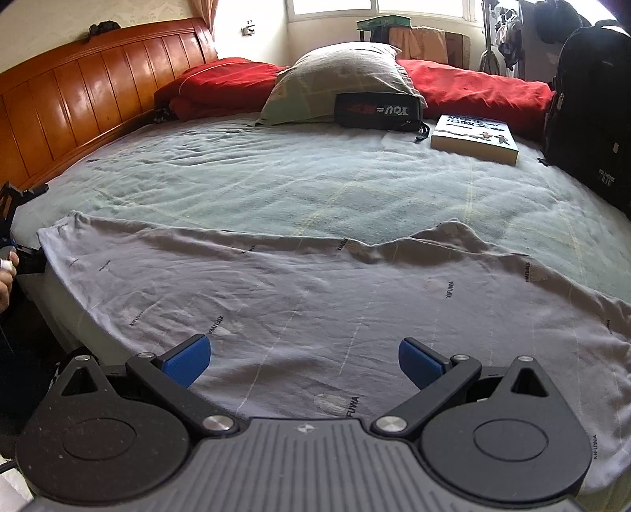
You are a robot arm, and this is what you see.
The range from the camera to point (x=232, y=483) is 40 mm.
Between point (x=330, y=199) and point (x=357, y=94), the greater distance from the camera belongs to point (x=357, y=94).
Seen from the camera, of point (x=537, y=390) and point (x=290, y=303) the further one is point (x=290, y=303).
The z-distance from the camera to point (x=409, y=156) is 462 mm.
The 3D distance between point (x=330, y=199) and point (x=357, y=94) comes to 432 mm.
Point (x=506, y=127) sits 549 mm from the camera.
